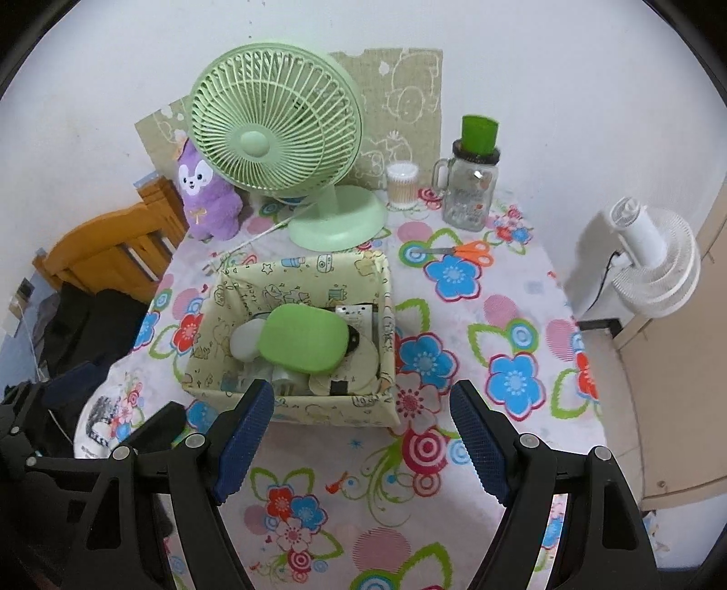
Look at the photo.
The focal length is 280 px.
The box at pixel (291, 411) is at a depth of 21.5 centimetres.
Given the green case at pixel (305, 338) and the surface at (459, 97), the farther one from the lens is the surface at (459, 97).
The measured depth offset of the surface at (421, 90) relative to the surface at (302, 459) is 8.4 centimetres.
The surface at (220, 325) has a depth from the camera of 28.1 centimetres.
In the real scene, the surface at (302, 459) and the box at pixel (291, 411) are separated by 8.9 centimetres, point to point.
